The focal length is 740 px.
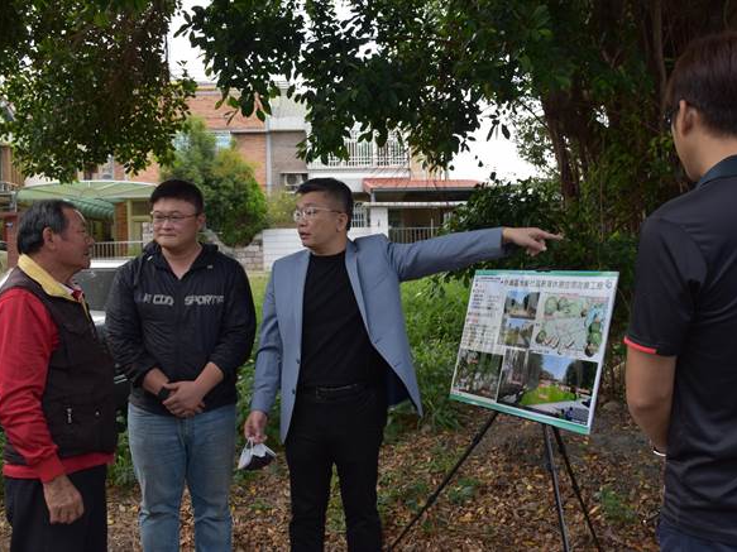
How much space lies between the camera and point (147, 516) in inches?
128

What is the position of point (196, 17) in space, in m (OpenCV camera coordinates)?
(-0.98, -1.47, 4.21)

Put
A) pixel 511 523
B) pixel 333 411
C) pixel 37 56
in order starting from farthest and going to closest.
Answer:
pixel 37 56, pixel 511 523, pixel 333 411

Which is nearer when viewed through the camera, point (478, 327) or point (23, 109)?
point (478, 327)

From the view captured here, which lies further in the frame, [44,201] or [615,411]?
[615,411]

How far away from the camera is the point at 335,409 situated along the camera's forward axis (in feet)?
10.0

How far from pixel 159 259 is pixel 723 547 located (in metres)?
2.51

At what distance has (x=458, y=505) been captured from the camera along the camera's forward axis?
436 cm

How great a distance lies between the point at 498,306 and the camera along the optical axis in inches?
127

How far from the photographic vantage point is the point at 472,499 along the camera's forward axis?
442cm

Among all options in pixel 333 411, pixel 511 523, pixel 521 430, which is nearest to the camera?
pixel 333 411

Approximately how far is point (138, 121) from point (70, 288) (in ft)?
16.4

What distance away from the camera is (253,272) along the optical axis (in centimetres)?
2586

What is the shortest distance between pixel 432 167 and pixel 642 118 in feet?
4.97

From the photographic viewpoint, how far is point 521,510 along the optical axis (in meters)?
4.28

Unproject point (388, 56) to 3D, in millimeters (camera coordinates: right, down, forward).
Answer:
(124, -1343, 4494)

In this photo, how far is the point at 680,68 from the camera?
159 cm

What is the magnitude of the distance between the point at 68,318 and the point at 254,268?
25272 mm

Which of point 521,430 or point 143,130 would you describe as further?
point 143,130

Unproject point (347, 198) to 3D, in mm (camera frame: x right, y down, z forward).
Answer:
(-94, -338, 3228)

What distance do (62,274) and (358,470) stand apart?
141 cm

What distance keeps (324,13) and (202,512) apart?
2.88 metres

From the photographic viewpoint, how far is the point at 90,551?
8.92 ft
